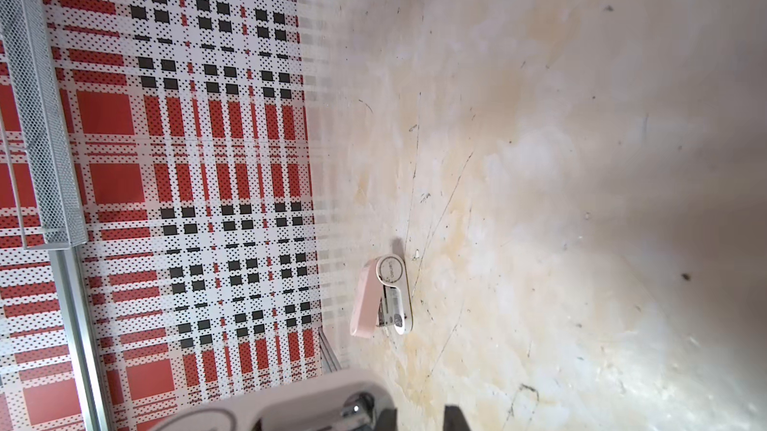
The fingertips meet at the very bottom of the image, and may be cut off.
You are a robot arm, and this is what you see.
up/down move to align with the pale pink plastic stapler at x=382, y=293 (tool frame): down 75 millimetres
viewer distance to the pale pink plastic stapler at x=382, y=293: 284 millimetres
